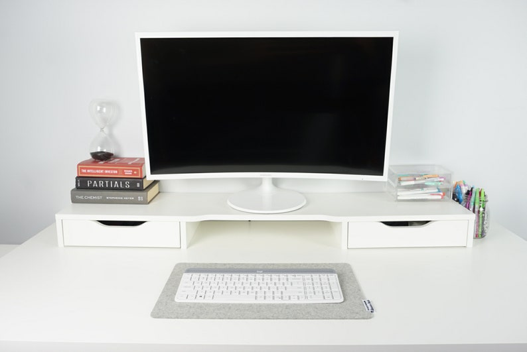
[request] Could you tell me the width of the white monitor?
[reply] 0.68 meters
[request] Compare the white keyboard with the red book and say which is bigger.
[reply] the white keyboard
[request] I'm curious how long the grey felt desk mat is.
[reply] 0.47 meters
